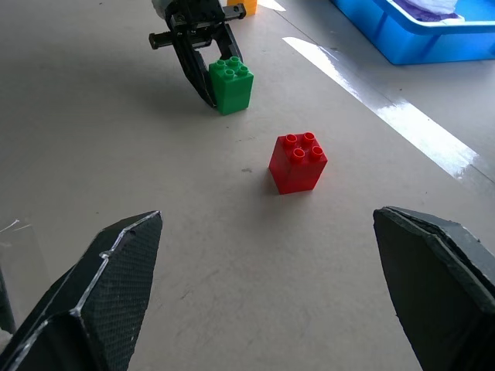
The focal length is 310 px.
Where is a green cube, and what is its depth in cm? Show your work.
Location: (233, 77)
Opposite edges: (228, 60), (239, 109)
Span in the image = √((239 - 228)² + (109 - 60)²) = 50 px
True span ≈ 4.6 cm
Depth = focal length × true span / span in the image = 310 × 4.6 / 50 = 28.5 cm
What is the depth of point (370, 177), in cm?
26.0
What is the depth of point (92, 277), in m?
0.062
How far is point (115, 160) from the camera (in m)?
0.241
